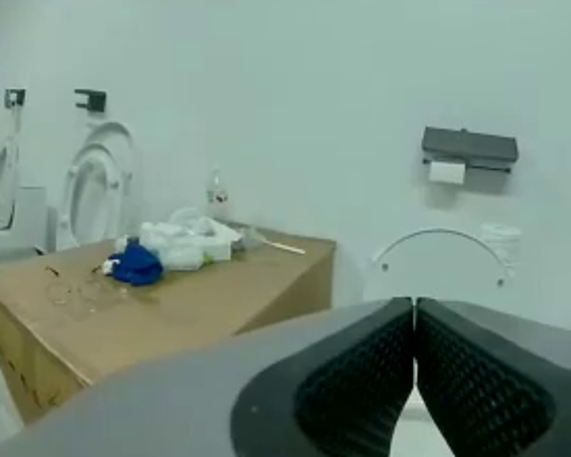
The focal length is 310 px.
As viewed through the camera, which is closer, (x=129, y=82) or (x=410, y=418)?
(x=410, y=418)

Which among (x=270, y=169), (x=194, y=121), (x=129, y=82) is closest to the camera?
(x=270, y=169)

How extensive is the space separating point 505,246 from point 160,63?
1509 millimetres

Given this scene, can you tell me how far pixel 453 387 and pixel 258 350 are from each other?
58 millimetres

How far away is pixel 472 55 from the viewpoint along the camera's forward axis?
74.2 cm

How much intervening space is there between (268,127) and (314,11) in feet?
1.489

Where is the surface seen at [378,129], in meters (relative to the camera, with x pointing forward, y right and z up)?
(0.948, 0.290, 0.314)

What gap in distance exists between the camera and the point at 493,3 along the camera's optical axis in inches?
25.94

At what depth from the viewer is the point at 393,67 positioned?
0.873m

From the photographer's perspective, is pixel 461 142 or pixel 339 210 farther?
pixel 339 210

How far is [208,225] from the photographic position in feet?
3.387

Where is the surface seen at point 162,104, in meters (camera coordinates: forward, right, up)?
(1.362, -0.560, 0.503)

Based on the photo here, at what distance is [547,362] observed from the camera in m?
0.057

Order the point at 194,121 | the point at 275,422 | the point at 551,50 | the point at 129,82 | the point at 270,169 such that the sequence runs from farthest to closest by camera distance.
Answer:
the point at 129,82, the point at 194,121, the point at 270,169, the point at 551,50, the point at 275,422

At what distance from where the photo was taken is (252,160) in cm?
119.8

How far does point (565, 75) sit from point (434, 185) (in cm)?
57.3

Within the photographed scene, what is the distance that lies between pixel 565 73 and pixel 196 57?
4.621 ft

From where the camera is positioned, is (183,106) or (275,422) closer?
(275,422)

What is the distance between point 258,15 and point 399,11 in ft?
1.803

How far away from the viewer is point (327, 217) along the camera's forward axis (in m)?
1.111

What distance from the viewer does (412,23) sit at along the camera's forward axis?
31.68 inches

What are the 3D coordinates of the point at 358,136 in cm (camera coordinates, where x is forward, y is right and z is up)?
(98.7, 22.8, 30.0)

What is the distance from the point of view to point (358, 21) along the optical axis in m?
0.888
